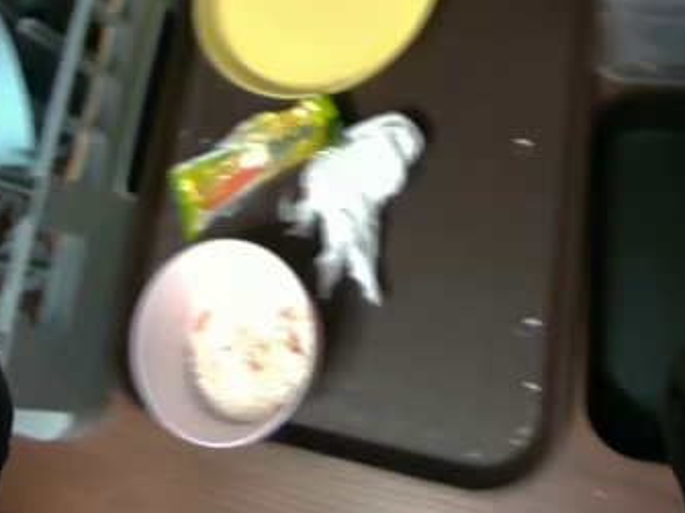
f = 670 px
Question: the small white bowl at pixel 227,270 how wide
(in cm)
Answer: 11.7 centimeters

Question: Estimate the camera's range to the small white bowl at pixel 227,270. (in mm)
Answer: 429 millimeters

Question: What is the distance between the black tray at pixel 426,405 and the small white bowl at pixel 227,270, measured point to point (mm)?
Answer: 148 millimeters

